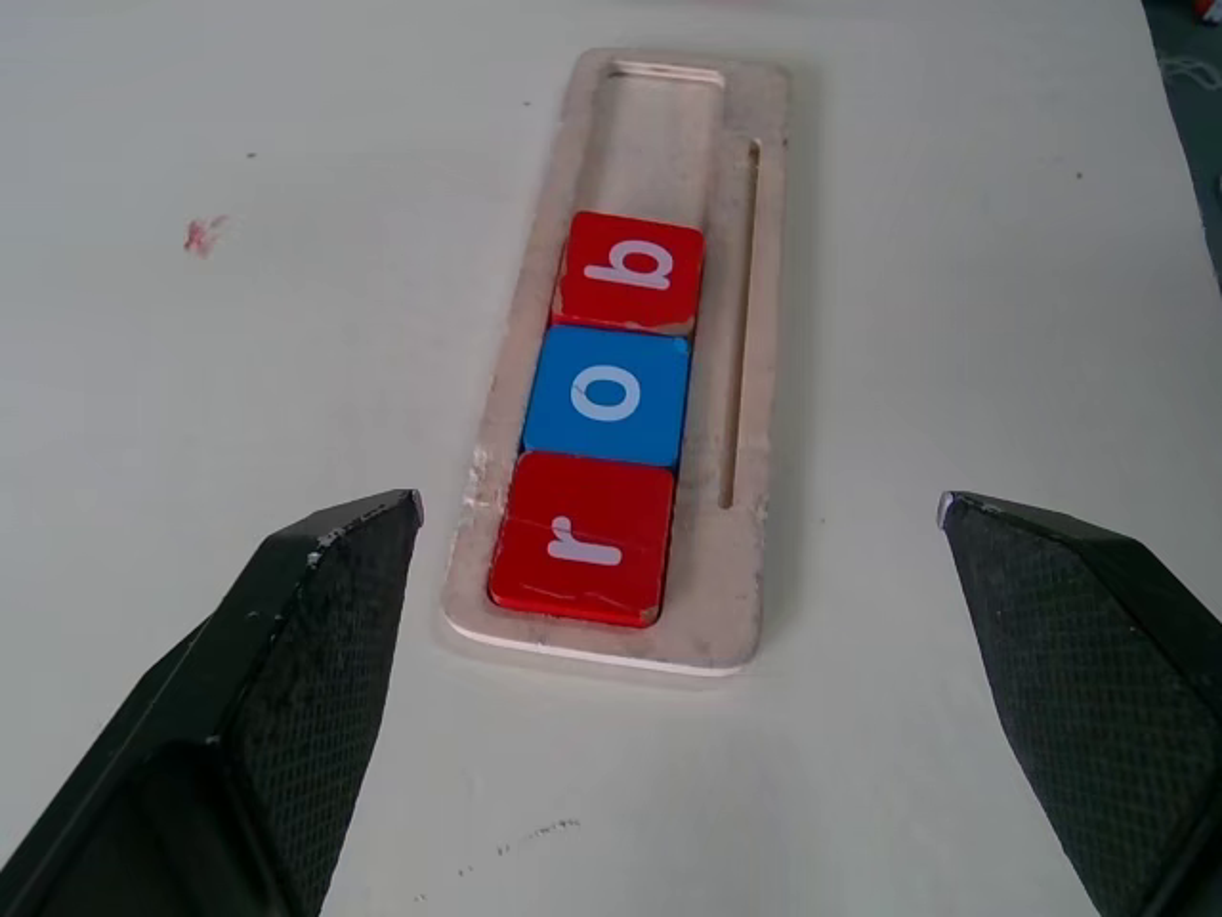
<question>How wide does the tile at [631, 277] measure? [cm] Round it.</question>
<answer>3</answer>
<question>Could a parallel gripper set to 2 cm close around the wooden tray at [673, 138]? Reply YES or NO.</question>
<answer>NO</answer>
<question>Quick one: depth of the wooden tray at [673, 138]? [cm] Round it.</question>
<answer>20</answer>
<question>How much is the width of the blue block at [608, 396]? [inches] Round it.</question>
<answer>1</answer>
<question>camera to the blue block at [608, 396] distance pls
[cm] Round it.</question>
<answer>15</answer>
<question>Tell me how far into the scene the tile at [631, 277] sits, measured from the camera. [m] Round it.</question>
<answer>0.16</answer>
